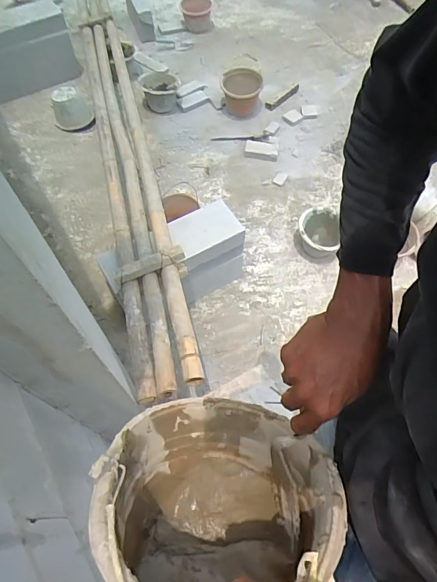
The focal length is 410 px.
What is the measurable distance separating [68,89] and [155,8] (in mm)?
657

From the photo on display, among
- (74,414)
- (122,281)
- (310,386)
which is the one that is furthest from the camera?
(122,281)

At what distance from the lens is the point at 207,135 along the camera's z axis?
2.230 metres

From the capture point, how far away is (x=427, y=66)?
0.292 m

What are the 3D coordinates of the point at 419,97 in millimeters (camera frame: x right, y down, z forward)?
(157, -151, 315)

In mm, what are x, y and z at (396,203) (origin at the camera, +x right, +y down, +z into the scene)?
(165, -81, 373)

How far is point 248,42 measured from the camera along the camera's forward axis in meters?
2.404

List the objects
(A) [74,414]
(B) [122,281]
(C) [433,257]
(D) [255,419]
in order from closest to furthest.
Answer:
(C) [433,257], (D) [255,419], (A) [74,414], (B) [122,281]

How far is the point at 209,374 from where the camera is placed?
1.755m

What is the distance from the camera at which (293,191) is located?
2.281 meters

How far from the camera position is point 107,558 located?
340mm

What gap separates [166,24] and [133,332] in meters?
1.704

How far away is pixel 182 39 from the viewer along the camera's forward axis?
2174 millimetres

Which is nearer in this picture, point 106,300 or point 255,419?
point 255,419

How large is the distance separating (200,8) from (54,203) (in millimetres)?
1283

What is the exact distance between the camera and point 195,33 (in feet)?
7.243

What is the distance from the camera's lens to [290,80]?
2.613 meters

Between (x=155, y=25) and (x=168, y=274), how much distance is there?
145.0cm

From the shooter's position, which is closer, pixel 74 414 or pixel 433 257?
pixel 433 257

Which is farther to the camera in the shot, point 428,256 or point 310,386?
point 310,386

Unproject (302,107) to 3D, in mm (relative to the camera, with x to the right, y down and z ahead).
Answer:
(534, -1161, 2568)

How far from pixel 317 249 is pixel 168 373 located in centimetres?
115.9

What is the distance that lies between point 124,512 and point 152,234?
1.185 metres
